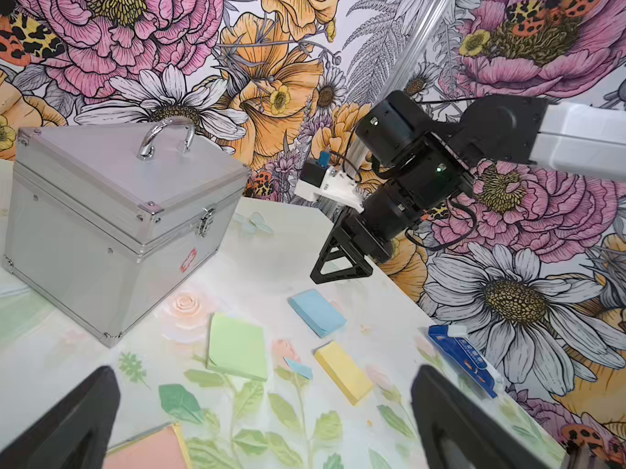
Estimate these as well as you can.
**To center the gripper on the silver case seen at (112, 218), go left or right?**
left

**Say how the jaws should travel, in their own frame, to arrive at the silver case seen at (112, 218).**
14.1 centimetres to the left, 4.3 centimetres down, 18.2 centimetres forward

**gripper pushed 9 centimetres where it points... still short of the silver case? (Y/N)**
Y

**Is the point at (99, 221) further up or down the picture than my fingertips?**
up

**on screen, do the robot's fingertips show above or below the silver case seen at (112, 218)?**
below

